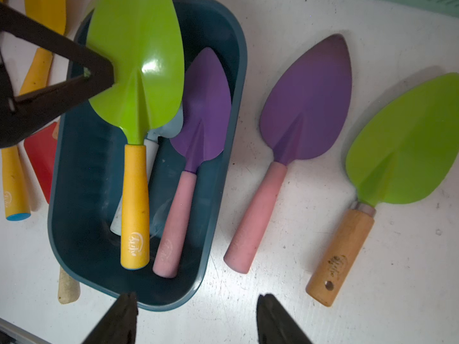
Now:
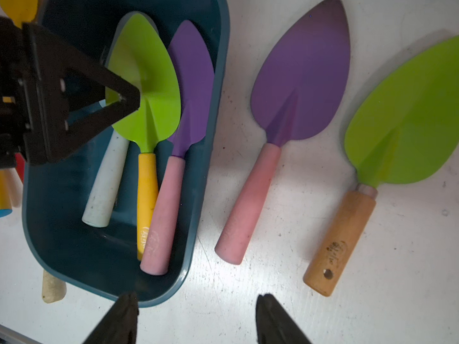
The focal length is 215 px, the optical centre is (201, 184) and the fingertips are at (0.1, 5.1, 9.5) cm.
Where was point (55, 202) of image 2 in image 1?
[76, 208]
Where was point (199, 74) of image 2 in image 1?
[216, 96]
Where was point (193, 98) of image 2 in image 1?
[209, 119]
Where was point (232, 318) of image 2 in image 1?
[237, 325]
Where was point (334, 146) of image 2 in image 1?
[336, 167]
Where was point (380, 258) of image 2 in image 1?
[378, 272]
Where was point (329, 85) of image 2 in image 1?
[332, 111]
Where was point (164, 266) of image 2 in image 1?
[174, 270]
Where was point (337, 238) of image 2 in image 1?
[337, 253]
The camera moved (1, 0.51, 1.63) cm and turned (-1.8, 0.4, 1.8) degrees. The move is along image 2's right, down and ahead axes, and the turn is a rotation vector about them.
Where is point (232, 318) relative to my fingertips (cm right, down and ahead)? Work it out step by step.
Match in image 1: (237, 325)
Lens distortion: small
With the camera's turn undone = (237, 325) rotated by (1.8, -0.4, -1.8) degrees = (239, 314)
Shift in x = 239 - 232 = 7 px, too small to triangulate
Depth ≈ 22.4 cm
Right of the camera ≈ 3.3 cm
Down from the camera ≈ 13.1 cm
Offset = (right, down, depth) - fingertips = (3.3, 13.1, 22.4) - (0.1, 5.1, 9.5) = (3.2, 8.0, 12.9) cm
If I closed now, would that point be between the fingertips? no
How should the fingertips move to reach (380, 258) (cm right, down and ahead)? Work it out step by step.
Match in image 1: (378, 272)
Lens distortion: small
With the camera's turn undone = (378, 272) rotated by (1.8, -0.4, -1.8) degrees = (376, 258)
Shift in x = 376 - 380 = -4 px, too small to triangulate
Depth ≈ 18.6 cm
Right of the camera ≈ 15.6 cm
Down from the camera ≈ 6.0 cm
Offset = (right, down, depth) - fingertips = (15.6, 6.0, 18.6) - (0.1, 5.1, 9.5) = (15.5, 0.9, 9.1) cm
If I closed now, would that point be between the fingertips? no
